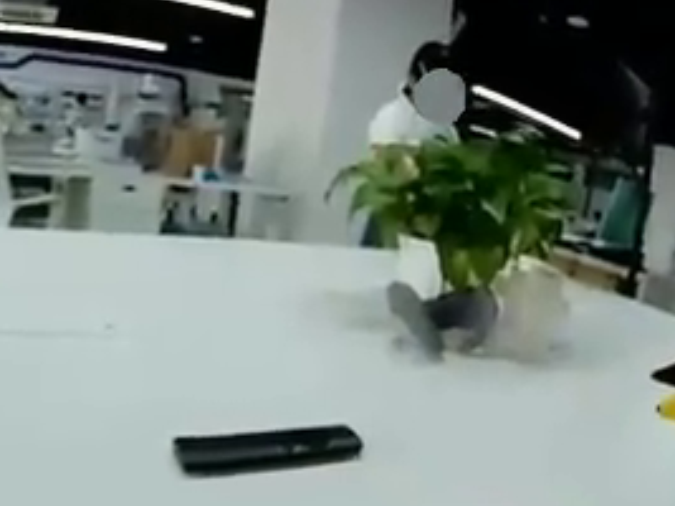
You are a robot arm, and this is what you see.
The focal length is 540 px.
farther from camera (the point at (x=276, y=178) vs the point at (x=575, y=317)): The point at (x=276, y=178)
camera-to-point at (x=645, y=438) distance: 53.1 cm
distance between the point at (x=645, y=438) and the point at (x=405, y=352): 33.8 cm
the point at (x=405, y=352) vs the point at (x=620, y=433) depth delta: 16.1 cm
